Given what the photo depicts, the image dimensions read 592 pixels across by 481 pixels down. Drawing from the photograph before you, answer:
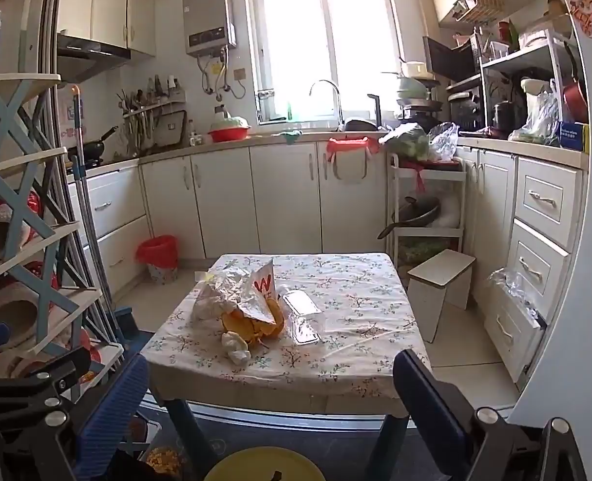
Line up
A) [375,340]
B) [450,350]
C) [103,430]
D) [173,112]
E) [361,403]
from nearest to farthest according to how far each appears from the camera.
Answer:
[103,430] → [361,403] → [375,340] → [450,350] → [173,112]

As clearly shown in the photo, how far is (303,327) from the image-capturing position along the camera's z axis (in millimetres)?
532

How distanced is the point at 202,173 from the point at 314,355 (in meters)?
1.451

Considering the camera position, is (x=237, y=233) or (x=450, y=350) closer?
(x=450, y=350)

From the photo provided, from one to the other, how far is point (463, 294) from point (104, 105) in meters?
2.687

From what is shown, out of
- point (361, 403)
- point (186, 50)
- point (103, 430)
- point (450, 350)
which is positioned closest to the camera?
point (103, 430)

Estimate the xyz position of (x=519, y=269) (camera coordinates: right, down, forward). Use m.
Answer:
(0.751, 0.071, 0.797)

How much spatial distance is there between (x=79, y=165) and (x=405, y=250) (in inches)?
54.85

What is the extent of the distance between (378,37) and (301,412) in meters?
2.250

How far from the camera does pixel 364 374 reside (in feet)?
1.304

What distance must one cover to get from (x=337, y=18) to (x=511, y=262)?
76.33 inches

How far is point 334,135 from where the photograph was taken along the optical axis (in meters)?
1.485

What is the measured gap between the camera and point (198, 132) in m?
2.055

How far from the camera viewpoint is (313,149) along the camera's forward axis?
1.531 m

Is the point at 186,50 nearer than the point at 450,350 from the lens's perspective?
No

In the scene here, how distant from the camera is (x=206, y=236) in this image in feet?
5.865

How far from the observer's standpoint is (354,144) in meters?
1.358

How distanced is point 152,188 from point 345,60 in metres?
1.567

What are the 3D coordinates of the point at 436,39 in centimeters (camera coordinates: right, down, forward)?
(97.3, -137.9, 153.2)

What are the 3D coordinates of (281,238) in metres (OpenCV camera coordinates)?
(-0.081, -0.014, 1.725)

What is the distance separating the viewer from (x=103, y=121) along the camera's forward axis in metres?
1.873

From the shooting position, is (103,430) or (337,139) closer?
(103,430)

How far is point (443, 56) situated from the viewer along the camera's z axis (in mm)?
1422
